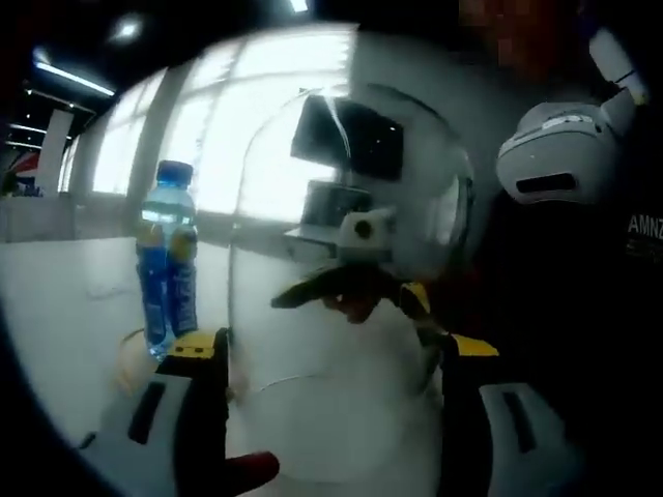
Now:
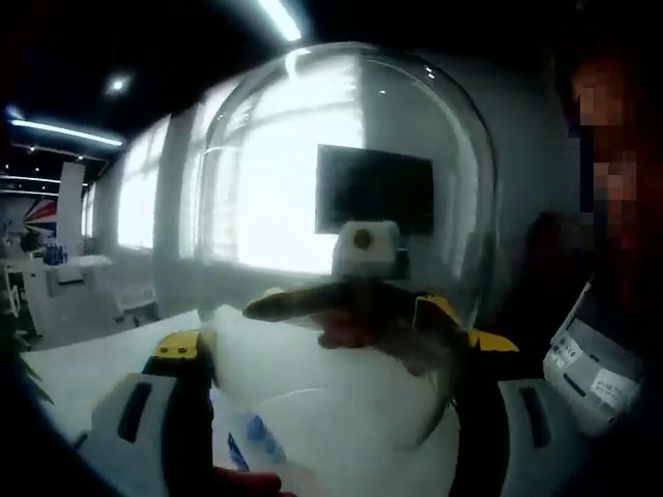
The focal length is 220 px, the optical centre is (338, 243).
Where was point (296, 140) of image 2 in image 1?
[282, 97]
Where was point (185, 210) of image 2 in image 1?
[165, 157]
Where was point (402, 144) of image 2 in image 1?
[379, 109]
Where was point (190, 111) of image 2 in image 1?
[186, 64]
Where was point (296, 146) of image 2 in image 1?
[281, 102]
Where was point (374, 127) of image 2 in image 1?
[356, 93]
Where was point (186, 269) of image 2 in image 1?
hidden
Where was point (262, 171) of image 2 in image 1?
[245, 122]
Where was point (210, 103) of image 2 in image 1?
[208, 59]
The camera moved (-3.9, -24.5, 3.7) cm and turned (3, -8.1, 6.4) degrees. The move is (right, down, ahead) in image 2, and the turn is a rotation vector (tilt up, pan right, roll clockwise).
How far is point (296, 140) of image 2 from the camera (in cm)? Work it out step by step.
In image 1: (282, 97)
Lens distortion: too large to triangulate
Estimated depth ≈ 139.1 cm
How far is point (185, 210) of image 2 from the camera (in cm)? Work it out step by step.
In image 1: (165, 157)
Lens distortion: too large to triangulate
Estimated depth ≈ 172.0 cm
